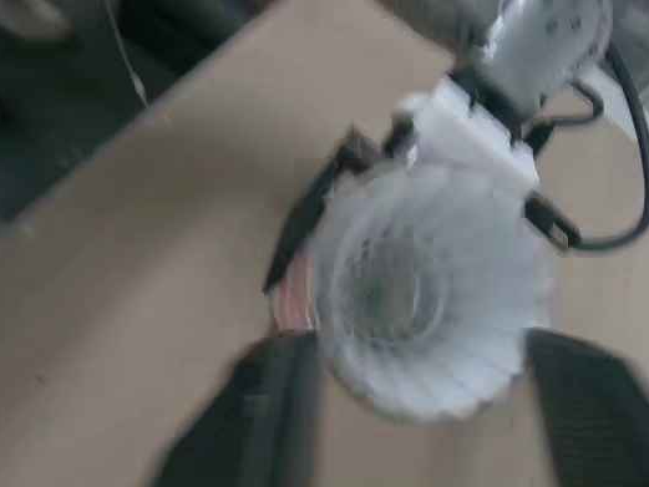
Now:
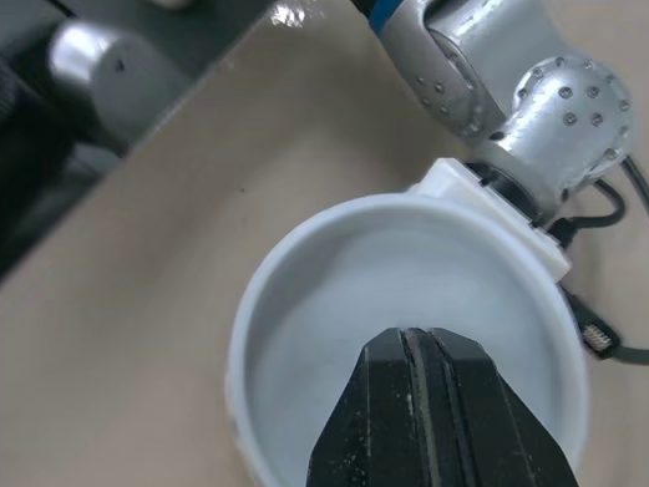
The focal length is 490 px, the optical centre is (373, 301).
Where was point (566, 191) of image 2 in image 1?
moved
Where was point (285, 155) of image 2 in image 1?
[87, 338]
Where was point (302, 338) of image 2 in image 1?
moved
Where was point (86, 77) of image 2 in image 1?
out of view
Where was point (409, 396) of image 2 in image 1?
on the gripper
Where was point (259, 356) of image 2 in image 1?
moved
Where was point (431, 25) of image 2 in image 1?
moved
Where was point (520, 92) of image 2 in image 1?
moved
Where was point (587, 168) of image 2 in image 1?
moved
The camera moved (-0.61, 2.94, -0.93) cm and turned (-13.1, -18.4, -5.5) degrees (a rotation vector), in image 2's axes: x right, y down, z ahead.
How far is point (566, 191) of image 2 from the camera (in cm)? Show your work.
In image 1: it moved, so can't triangulate
Depth by eye ≈ 20.5 cm
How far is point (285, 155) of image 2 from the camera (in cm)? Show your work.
In image 1: (87, 338)
Lens distortion: small
Corrected for the turn = (87, 338) rotated by (13.1, 18.4, 5.5) degrees = (271, 209)
Parallax in y = 209 − 155 = 54 px
Pixels from centre = 209 − 301 = -92 px
Depth = (focal length × move down − pixels from centre × move ahead) ÷ parallax = (490 × 2.94 − (-92) × (-0.93)) ÷ 54 = (1440.6 − 85.56) ÷ 54 = 1355.04 ÷ 54 = 25.1 cm
